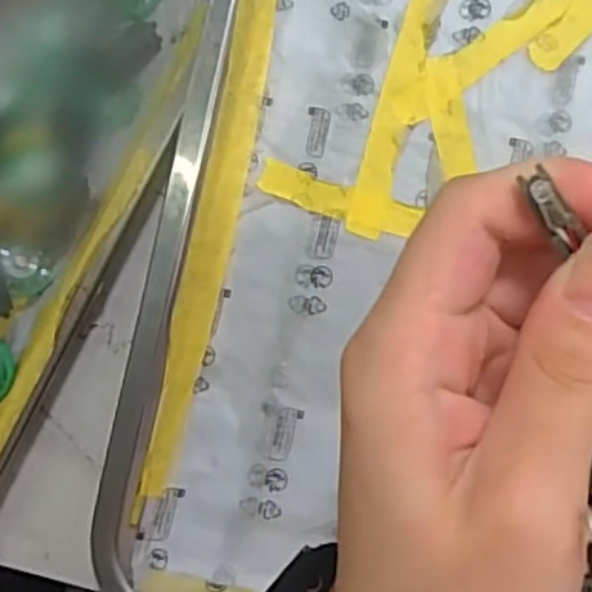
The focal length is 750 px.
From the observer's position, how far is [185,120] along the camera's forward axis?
1.028 ft

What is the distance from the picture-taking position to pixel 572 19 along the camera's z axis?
300mm

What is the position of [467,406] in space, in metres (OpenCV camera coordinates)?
(0.034, 0.021, 0.148)

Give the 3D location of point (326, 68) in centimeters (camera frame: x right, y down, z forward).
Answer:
(1.4, -10.0, 32.1)

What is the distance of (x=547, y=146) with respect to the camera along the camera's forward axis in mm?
303

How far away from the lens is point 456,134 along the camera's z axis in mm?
311

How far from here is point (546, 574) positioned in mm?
136

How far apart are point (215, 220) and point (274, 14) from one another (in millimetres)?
94

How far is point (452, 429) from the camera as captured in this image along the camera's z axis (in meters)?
0.146

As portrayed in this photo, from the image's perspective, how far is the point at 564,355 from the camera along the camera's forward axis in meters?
0.138

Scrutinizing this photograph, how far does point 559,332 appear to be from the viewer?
13.9 cm

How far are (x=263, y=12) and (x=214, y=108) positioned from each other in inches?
1.94

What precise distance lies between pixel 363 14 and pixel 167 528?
231 mm

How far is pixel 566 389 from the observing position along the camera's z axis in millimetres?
137

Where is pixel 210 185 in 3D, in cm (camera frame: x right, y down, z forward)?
(-3.5, -4.8, 32.0)

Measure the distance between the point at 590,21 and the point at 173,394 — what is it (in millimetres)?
235
